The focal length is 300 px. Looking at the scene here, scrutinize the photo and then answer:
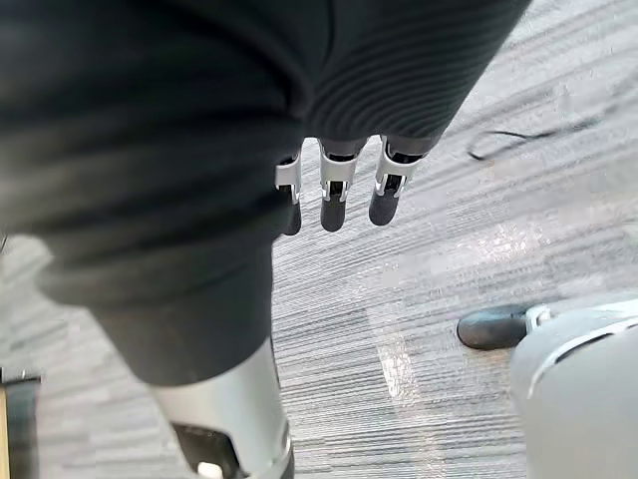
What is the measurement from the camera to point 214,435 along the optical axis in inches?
2.69

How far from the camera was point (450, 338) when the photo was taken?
0.52 m

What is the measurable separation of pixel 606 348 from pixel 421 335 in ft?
1.17

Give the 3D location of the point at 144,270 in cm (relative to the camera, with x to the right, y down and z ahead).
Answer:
(-2.8, 0.3, 5.0)

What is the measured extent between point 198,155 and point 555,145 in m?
0.64

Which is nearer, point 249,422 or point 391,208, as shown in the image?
point 249,422

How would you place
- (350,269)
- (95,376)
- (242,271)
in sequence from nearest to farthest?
(242,271) < (350,269) < (95,376)

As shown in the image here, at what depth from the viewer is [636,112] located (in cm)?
45.6

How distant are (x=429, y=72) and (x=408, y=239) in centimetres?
52.3

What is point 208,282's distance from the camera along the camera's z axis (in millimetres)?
56

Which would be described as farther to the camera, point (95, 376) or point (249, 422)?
point (95, 376)

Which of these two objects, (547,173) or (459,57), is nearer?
(459,57)

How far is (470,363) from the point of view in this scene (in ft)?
1.66

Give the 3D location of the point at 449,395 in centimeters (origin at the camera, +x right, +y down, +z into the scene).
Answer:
(23.3, 24.7, 51.4)

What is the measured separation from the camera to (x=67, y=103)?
3.6cm

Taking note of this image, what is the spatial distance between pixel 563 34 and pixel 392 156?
63.8 cm

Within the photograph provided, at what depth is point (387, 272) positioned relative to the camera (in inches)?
22.86

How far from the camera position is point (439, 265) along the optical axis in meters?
0.54

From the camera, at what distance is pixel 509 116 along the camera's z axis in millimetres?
528

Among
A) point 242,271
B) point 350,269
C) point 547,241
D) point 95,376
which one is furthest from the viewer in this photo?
point 95,376

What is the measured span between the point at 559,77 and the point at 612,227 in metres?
0.27

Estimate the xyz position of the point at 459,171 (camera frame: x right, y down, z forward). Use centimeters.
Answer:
(26.8, -14.5, 55.1)

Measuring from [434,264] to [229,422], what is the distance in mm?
537
